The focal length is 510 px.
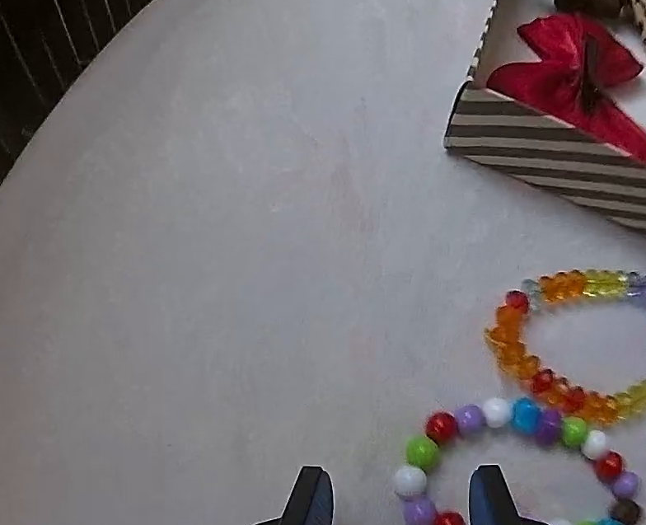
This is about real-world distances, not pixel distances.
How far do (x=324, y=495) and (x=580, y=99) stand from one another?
18.5 centimetres

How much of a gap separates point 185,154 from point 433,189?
3.66 inches

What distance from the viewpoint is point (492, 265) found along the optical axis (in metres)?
0.168

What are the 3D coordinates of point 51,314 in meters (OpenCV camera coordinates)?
(-0.093, 0.014, 0.155)

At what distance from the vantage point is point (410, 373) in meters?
0.150

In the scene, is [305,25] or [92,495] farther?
[305,25]

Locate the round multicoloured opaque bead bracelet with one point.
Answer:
(514, 475)

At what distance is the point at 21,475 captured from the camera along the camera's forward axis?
0.131 meters

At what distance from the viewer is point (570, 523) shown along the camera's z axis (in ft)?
0.418

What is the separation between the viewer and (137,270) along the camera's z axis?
16.3 cm

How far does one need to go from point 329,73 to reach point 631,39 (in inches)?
7.48

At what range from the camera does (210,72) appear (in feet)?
0.674

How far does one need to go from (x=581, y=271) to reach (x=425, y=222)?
60 millimetres

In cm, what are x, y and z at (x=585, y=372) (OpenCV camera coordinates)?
(8.8, 3.5, 15.1)

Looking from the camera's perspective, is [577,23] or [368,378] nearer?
[368,378]

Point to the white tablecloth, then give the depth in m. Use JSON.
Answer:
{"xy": [205, 260], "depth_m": 0.165}

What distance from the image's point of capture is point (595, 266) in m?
0.170

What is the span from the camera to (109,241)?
0.550 feet

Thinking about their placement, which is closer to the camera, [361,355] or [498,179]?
[361,355]
